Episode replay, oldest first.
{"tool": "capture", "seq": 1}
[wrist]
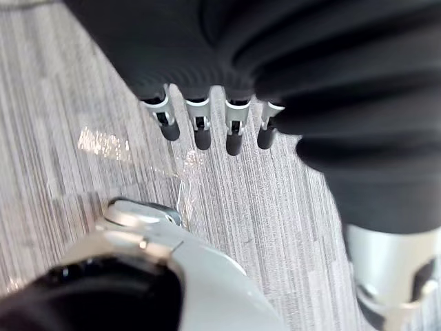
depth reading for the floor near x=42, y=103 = 0.48 m.
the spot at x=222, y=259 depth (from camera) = 0.23 m.
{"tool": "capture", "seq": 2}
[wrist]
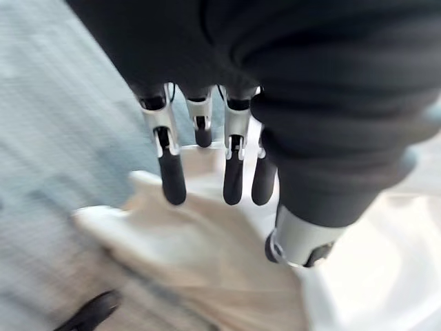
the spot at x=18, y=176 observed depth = 0.51 m.
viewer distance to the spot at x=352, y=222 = 0.07 m.
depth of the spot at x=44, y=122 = 0.55 m.
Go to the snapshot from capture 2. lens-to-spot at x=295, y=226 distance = 0.09 m.
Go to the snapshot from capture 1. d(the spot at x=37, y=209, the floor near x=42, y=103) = 0.25 m.
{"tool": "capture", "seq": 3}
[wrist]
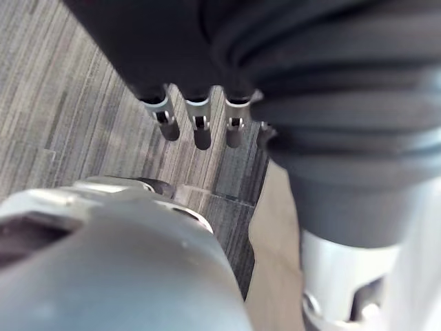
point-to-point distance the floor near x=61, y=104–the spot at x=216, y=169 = 0.46 m.
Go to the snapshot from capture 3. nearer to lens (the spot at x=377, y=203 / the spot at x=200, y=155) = The spot at x=377, y=203.
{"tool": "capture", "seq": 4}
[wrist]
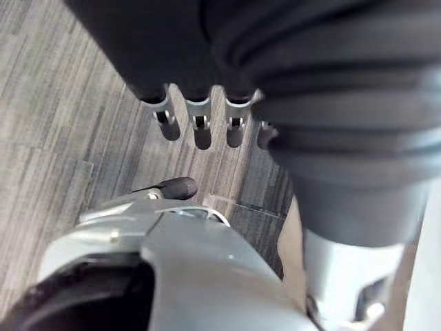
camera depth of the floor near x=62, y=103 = 0.59 m.
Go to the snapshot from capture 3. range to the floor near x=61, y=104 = 0.57 m.
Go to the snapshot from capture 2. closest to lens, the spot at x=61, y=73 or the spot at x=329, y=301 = The spot at x=329, y=301.
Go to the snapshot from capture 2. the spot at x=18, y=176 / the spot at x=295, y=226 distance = 0.69 m.
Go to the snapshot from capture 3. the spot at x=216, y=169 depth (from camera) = 0.66 m.
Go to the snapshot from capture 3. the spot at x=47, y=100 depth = 0.56 m.
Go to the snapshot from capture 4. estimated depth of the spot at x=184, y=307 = 0.08 m.
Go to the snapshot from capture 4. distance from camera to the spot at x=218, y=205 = 0.66 m.
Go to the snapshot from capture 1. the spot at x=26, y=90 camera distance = 0.46 m.
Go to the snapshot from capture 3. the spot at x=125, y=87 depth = 0.60 m.
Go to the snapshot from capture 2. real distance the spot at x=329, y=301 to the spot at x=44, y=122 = 0.71 m.
